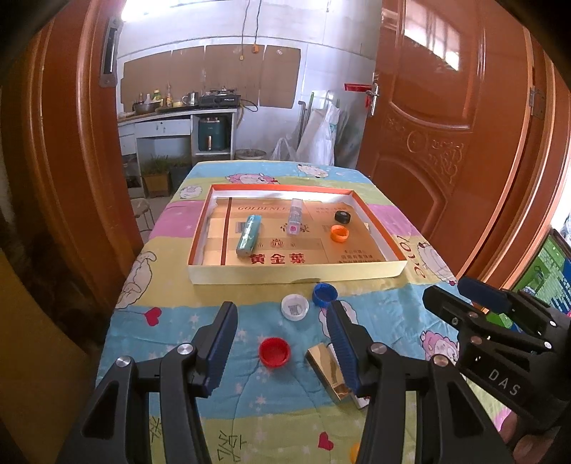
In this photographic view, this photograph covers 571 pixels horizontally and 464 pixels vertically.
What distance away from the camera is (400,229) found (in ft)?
1.366

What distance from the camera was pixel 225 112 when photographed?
143.3cm

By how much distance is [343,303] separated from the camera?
0.256 m

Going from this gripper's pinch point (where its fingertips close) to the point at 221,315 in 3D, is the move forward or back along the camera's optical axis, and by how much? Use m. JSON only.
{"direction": "back", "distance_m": 0.029}

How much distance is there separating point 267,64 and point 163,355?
2241 mm

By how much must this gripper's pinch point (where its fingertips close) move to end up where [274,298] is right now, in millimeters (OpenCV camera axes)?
(-10, 23, 124)

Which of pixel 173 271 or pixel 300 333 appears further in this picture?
pixel 173 271

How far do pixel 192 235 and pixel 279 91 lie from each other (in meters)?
2.005

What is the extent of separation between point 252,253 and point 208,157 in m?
1.630

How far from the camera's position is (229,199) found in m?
0.419

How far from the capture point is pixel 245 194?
42.5cm

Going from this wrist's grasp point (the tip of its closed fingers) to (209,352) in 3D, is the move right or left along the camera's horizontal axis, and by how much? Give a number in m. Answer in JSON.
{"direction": "left", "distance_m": 0.029}

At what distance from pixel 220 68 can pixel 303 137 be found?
3.576 feet

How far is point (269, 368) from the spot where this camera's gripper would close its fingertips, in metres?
0.100

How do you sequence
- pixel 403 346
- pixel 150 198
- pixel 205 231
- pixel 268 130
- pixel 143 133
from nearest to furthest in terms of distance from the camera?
pixel 403 346 < pixel 205 231 < pixel 143 133 < pixel 150 198 < pixel 268 130

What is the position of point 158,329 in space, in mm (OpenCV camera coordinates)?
(-134, 87, 197)

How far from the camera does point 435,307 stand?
0.404 feet

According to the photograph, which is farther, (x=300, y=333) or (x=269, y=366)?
(x=300, y=333)

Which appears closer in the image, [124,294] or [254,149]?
[124,294]

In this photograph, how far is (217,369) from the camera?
0.252ft

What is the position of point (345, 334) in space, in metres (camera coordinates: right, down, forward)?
(0.027, 0.037, 0.089)

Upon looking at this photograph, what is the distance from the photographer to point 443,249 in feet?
1.944

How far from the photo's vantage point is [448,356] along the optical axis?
197mm

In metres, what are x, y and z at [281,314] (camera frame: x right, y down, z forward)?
(-0.003, 0.072, 0.237)

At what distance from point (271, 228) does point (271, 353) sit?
206 mm

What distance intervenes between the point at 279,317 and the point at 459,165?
0.690 m

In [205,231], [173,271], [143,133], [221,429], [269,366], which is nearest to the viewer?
[221,429]
